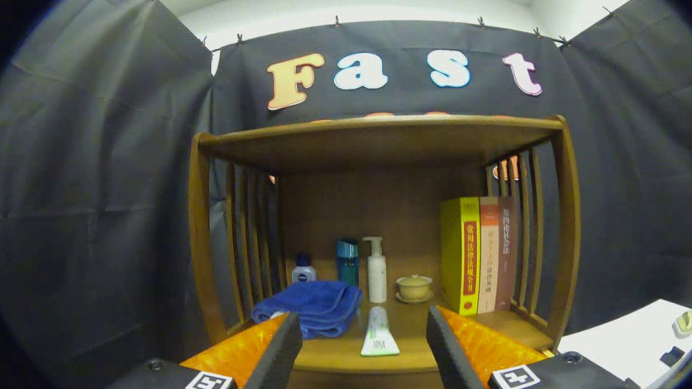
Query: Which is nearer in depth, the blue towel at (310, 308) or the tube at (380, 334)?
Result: the tube
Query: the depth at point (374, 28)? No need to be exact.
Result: approximately 1446 mm
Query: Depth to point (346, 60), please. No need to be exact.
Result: approximately 1411 mm
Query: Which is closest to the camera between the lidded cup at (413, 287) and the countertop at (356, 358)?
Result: the countertop
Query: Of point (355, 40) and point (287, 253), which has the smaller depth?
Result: point (287, 253)
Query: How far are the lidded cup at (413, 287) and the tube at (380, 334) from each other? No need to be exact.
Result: approximately 205 mm
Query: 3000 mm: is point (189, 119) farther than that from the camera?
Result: no
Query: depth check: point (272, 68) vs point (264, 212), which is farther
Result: point (272, 68)
